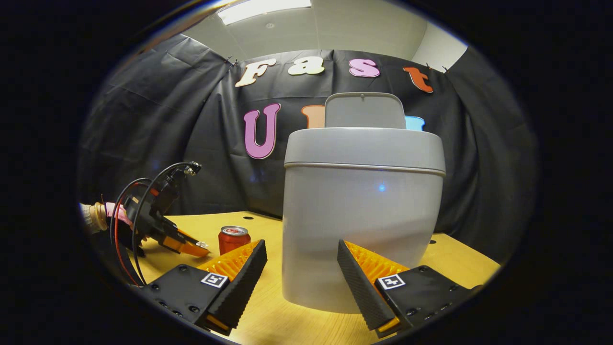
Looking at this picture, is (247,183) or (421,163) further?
(247,183)

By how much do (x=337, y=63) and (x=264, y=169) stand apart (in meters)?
0.848

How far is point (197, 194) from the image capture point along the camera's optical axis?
72.9cm

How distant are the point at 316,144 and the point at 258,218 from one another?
74.3 cm

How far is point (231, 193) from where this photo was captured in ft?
2.784

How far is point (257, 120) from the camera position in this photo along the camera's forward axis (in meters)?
0.720

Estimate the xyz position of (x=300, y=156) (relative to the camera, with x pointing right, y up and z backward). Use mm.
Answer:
(-8, 24, -155)

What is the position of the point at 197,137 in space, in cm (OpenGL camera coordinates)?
(-66.8, 27.1, -70.7)

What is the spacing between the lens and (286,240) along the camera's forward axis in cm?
16.1

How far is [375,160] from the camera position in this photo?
13.4 centimetres

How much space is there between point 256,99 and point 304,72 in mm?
336

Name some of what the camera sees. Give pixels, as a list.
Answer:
- can [234, 239]

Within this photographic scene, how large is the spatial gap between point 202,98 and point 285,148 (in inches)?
28.67

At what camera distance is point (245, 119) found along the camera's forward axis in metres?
0.759

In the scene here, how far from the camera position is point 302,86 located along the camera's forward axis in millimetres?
677

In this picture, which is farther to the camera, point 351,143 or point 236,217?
point 236,217

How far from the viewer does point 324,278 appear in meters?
0.144
